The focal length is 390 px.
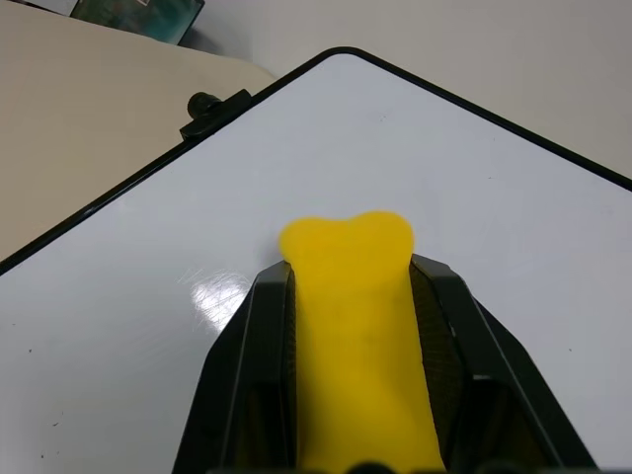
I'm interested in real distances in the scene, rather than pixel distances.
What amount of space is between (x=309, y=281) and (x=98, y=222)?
7.8cm

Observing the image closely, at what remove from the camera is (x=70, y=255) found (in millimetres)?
121

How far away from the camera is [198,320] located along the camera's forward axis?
0.114m

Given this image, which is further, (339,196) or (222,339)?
(339,196)

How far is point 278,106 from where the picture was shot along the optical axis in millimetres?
158

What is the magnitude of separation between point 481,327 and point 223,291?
2.98 inches

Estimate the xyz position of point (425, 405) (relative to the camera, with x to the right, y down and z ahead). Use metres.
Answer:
(0.024, 0.035, 0.081)

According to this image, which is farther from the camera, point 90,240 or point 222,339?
point 90,240

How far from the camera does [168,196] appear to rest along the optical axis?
0.134m

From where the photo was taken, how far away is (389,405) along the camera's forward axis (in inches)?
3.29

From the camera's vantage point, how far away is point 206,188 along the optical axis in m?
0.137

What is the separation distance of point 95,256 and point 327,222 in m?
0.075

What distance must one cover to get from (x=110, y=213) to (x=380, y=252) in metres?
0.091

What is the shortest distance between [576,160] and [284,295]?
11.8 cm

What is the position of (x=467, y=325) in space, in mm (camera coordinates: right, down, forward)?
(28, 16, 69)

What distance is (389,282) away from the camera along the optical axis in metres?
0.096

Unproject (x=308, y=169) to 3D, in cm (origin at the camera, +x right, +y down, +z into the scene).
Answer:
(-0.1, -2.4, 14.2)

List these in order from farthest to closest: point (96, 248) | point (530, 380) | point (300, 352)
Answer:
point (96, 248), point (300, 352), point (530, 380)

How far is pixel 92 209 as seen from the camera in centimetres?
12.8

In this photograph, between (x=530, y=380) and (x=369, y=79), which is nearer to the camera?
(x=530, y=380)

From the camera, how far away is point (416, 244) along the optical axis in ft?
0.411

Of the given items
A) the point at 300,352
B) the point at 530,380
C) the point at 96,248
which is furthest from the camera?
the point at 96,248
